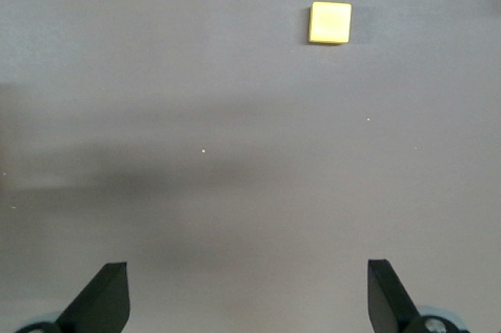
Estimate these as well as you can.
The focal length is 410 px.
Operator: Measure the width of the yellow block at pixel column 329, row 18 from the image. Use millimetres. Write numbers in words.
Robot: fifty-one millimetres
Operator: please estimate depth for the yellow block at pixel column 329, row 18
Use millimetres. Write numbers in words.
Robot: five hundred thirty millimetres
